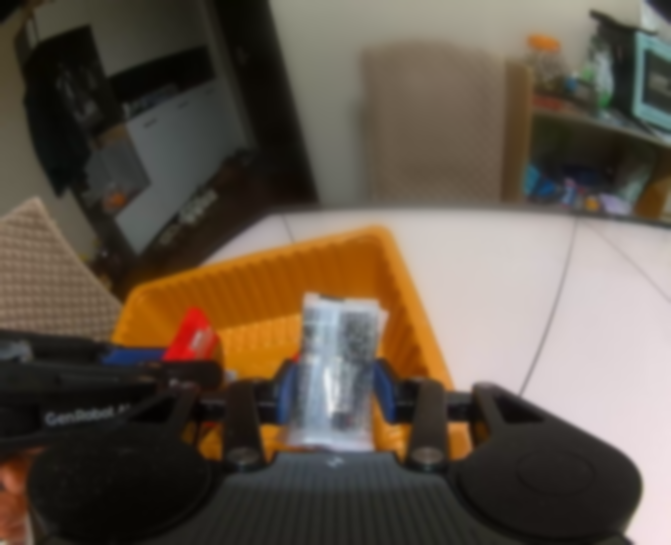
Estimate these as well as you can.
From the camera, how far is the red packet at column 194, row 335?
17.5 cm
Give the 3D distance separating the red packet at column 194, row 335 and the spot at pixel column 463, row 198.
97.6 cm
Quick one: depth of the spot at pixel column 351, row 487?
4.9 cm
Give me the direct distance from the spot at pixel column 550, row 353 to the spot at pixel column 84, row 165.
230.8 cm
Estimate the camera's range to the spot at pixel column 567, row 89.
64.4 cm
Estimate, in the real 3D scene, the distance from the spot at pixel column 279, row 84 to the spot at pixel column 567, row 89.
239.7 cm
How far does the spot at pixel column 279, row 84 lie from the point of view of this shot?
233.1 cm
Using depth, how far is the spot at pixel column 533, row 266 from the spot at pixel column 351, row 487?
33.4 cm
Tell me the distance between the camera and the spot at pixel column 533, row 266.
29.5 cm
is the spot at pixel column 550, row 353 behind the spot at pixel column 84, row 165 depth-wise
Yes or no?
no
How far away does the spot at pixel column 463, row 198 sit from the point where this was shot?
94.0 cm
